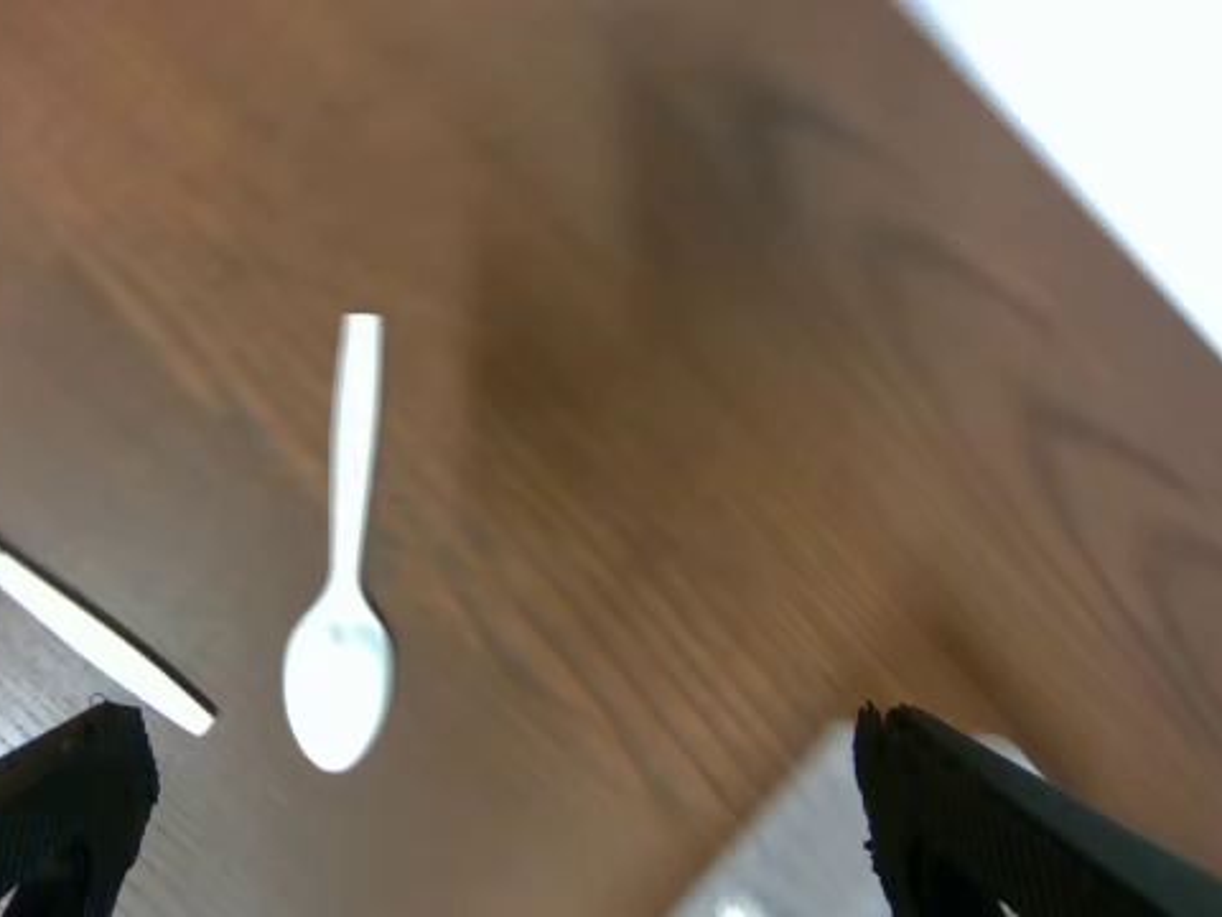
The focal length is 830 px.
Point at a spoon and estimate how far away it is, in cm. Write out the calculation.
Location: (334, 661)
Opposite edges: (337, 380), (337, 770)
Apparent size = 770 - 380 = 390 px
Physical size: about 14.5 cm
Depth = focal length * physical size / apparent size = 830 * 14.5 / 390 = 30.9 cm
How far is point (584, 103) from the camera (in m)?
0.34
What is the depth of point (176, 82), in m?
0.31
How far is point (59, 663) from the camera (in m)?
0.29
